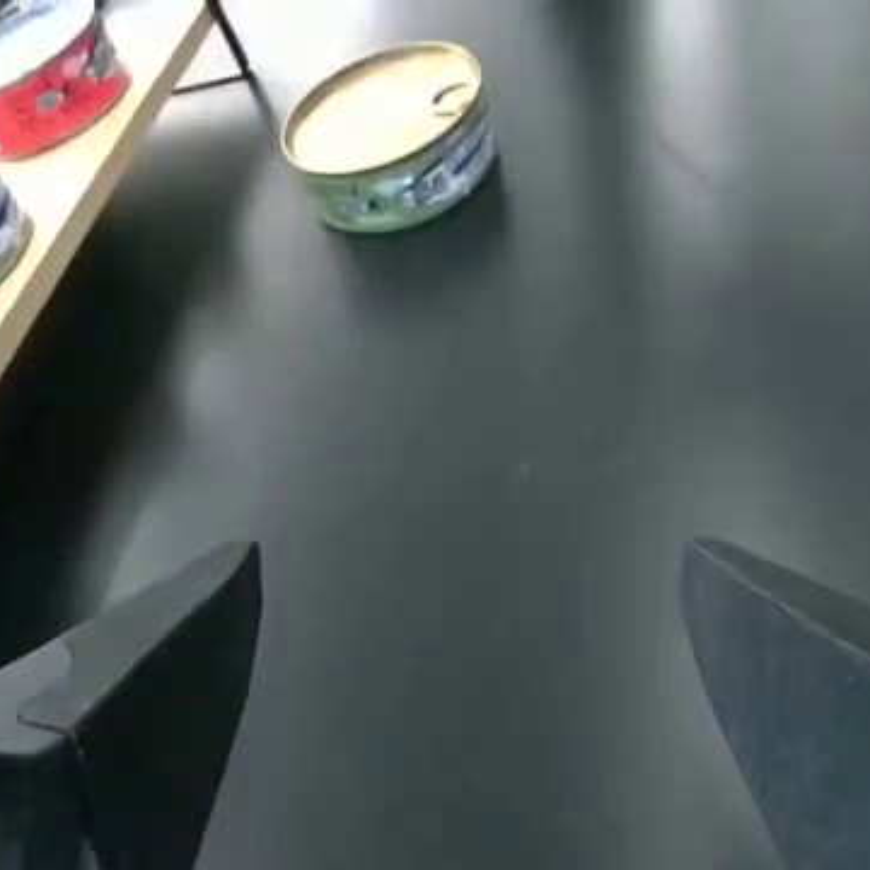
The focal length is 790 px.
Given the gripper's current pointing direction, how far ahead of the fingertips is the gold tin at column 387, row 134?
about 0.231m
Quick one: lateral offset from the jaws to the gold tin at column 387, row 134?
left by 0.019m
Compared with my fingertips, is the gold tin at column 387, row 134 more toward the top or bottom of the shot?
top
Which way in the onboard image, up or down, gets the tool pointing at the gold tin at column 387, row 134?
up
